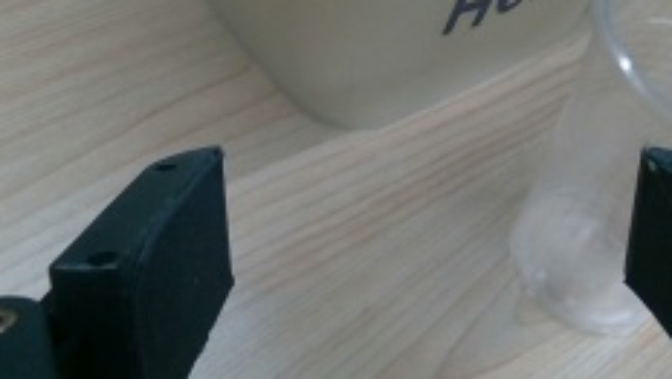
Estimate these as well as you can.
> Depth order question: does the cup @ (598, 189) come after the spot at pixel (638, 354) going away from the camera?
No.
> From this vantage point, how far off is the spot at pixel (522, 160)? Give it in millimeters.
Around 219 mm.
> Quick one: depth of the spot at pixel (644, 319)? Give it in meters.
Around 0.184 m.
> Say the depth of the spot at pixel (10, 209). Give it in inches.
Around 7.5 in.
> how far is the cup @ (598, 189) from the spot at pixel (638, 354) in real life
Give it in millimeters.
Around 70 mm.
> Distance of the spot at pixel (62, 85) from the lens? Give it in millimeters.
Around 218 mm.
